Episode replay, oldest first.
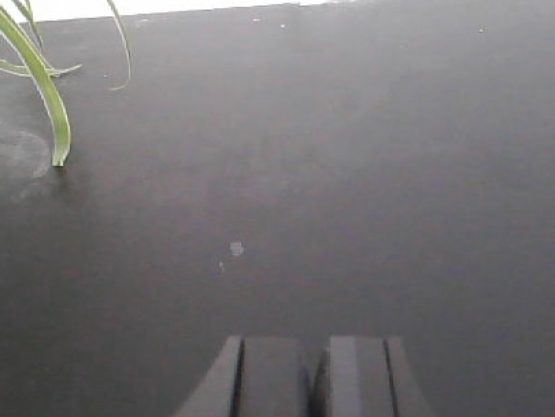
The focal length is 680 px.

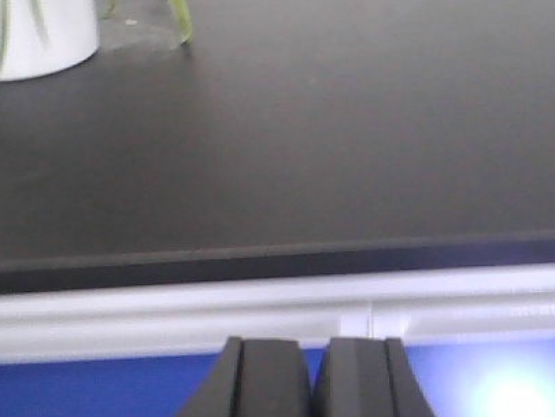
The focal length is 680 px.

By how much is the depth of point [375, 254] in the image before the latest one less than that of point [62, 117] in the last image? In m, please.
0.182 m
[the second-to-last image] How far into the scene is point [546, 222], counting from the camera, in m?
~0.381 m
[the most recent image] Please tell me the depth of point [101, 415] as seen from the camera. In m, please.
~0.443 m
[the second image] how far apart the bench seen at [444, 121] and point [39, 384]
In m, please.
~0.325 m
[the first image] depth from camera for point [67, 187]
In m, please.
~0.480 m
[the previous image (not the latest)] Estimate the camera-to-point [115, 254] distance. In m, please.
~0.403 m
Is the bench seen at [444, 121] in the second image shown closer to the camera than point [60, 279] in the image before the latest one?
no
